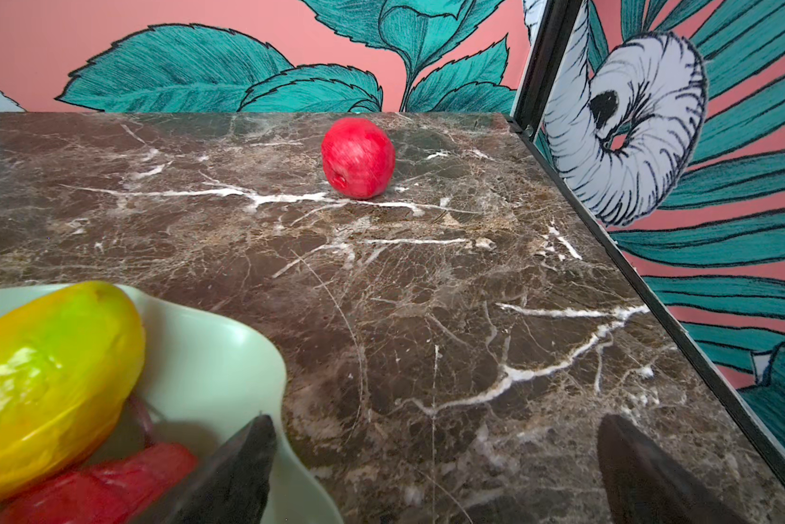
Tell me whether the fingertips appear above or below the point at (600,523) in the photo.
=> The fingertips appear above the point at (600,523) in the photo.
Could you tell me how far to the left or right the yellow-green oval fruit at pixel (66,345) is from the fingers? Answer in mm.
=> Best guess: 117mm left.
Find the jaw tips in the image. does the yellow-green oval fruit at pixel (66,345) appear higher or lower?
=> In the image, the yellow-green oval fruit at pixel (66,345) appears higher than the jaw tips.
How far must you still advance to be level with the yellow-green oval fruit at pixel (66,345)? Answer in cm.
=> It's 1.3cm.
